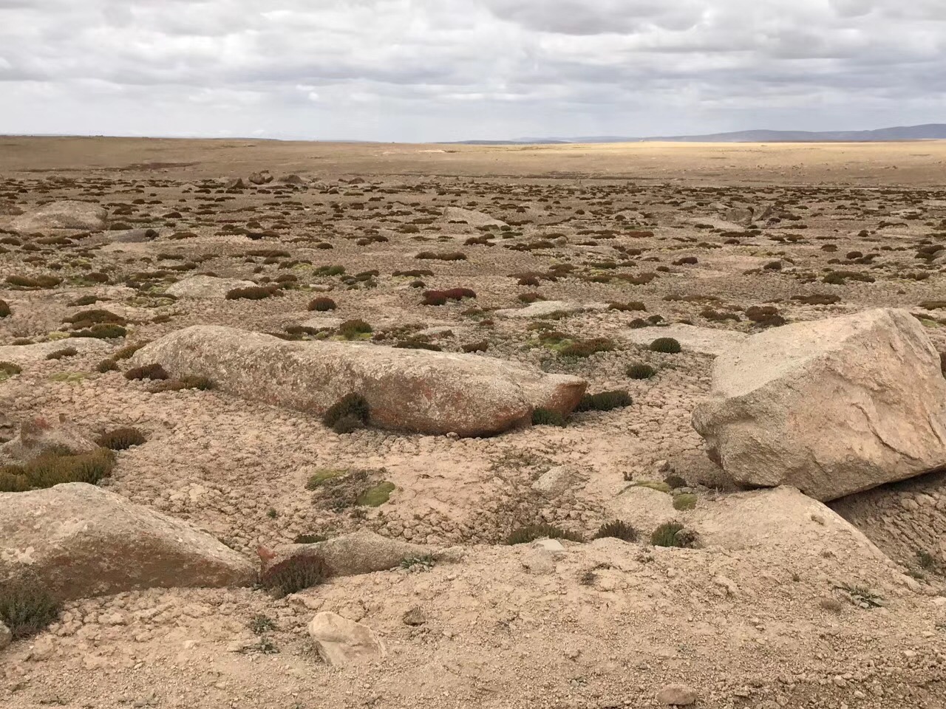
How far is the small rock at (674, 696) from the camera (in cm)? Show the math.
Opposite edges: (656, 694), (697, 696)
Physical size ≈ 39.0 cm
Apparent size = √((697 - 656)² + (696 - 694)²) = 41 px
Focal length ≈ 730 px
Distance = focal length · physical size / apparent size = 730 · 39.0 / 41 = 694.4 cm
